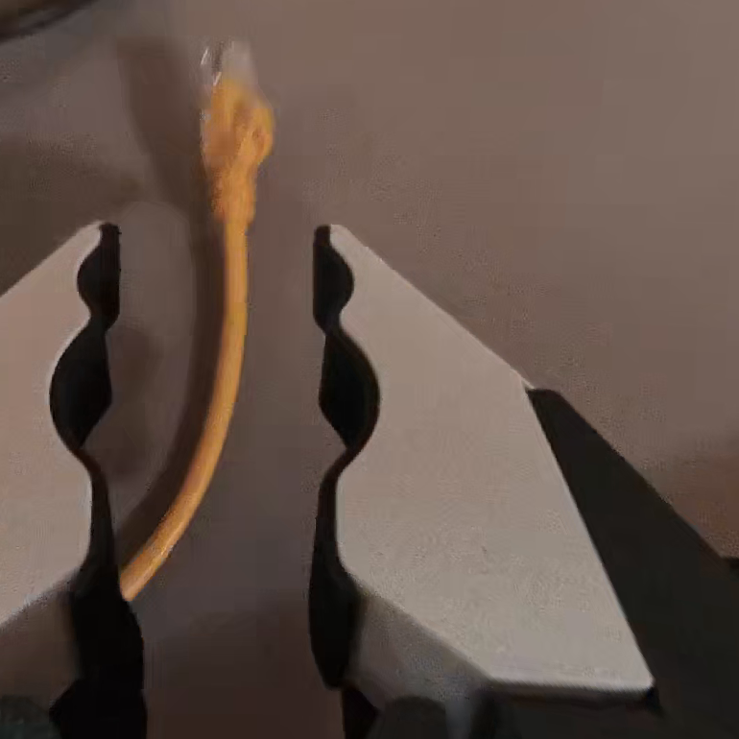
**what depth is the point at (730, 315) at
Tell me briefly.**
Depth: 20.9 cm.

**Range to the point at (425, 211)? Tell me briefly.**
Around 19.6 cm.

**Which sits further from the lens, the point at (58, 394) or the point at (647, 58)? Answer in a sentence.**
The point at (647, 58) is further.

**I'd like the distance from the camera to the point at (103, 300). Answer in a sentence.**
That's 11.9 cm.

